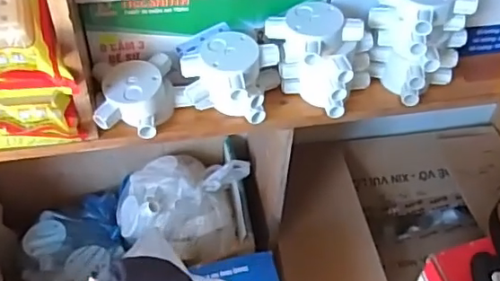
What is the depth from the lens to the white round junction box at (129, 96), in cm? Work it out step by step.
Edge pixels: (151, 57), (151, 138)
True size across the view: about 9.2 cm
Size in pixels = 138 - 57 = 81 px
Focal length: about 550 px
Depth = focal length * true size / size in pixels = 550 * 9.2 / 81 = 62.5 cm
